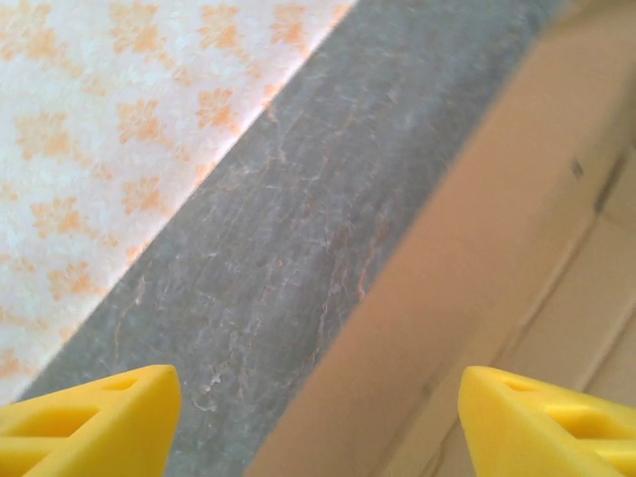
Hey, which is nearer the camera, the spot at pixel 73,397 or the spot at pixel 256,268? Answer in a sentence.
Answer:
The spot at pixel 73,397 is closer to the camera.
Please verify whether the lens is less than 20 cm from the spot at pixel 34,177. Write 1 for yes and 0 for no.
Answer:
0
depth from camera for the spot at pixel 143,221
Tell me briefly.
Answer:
Around 51.0 cm.
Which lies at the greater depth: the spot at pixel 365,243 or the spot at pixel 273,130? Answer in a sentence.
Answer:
The spot at pixel 273,130 is the more distant one.
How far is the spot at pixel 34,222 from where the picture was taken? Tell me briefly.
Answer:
43.0 cm, roughly.
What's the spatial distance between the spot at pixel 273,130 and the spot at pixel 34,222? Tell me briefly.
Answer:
28.9 cm
